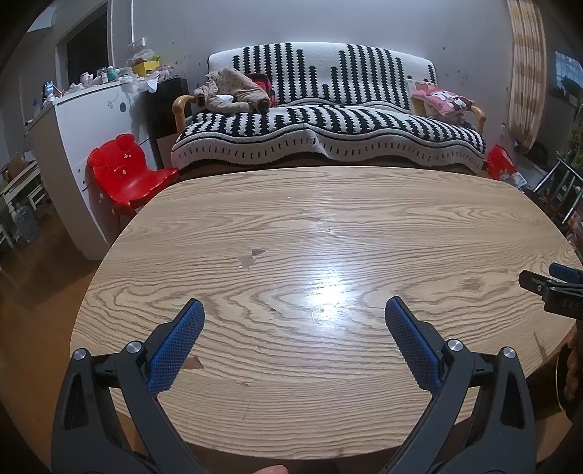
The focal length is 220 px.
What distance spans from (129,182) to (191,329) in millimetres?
1146

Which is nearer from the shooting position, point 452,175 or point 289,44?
point 452,175

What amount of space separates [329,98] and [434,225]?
117.4cm

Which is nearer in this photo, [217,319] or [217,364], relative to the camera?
[217,364]

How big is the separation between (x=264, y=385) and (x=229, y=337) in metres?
0.065

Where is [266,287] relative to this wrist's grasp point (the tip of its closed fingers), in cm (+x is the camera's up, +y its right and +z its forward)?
(-2.7, -3.1, 13.3)

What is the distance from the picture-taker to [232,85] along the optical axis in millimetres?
1001

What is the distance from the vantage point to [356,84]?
44.81 inches

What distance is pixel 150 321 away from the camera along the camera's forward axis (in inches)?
8.83

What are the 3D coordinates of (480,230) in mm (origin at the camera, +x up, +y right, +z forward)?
(11, 364, 321)

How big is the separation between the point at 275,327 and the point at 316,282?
0.076 metres

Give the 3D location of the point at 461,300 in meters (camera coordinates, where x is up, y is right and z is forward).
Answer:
(-0.084, 0.219, 0.221)

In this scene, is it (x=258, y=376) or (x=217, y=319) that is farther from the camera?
(x=217, y=319)

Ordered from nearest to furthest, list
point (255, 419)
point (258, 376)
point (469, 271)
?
point (255, 419)
point (258, 376)
point (469, 271)

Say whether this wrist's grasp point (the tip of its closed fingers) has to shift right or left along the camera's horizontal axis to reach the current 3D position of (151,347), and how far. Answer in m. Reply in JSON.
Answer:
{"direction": "left", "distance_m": 0.055}

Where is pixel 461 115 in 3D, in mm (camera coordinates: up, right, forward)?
(732, 1021, 909)

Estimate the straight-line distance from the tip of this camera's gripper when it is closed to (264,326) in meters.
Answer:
0.116

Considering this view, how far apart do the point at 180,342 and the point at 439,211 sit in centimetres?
45.2

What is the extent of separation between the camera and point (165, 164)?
4.540 ft

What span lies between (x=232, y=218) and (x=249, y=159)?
61.6cm

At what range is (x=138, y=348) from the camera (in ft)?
0.204

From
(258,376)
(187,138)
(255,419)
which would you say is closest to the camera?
(255,419)

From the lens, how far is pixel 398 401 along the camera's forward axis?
0.489ft

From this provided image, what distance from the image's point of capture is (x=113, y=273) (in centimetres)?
28.3

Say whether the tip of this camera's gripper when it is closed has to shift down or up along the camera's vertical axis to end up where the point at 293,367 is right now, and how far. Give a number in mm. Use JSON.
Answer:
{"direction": "down", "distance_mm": 91}

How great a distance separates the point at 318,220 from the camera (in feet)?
1.180

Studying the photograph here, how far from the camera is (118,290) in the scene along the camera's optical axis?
0.843 ft
